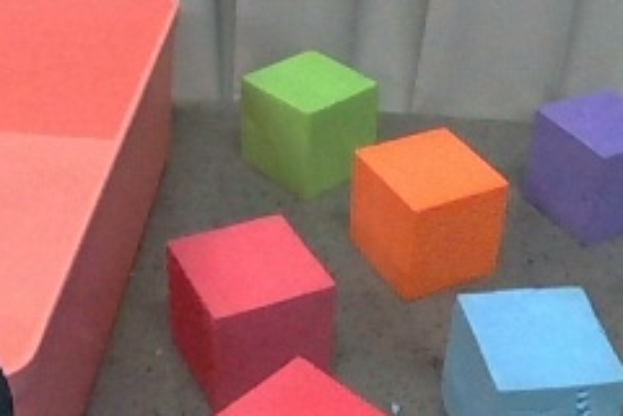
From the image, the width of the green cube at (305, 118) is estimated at 8.2 centimetres.
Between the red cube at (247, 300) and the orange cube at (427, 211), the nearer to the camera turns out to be the red cube.
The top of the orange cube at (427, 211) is 6.1 centimetres above the work surface.
